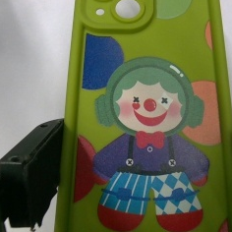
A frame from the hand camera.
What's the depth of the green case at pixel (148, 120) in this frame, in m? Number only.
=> 0.082
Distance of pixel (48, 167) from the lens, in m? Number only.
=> 0.071
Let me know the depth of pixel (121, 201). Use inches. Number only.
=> 2.9
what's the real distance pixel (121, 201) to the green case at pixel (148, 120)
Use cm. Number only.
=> 3.1
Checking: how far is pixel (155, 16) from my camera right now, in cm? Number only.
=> 9.4
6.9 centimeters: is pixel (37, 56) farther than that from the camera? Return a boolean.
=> true
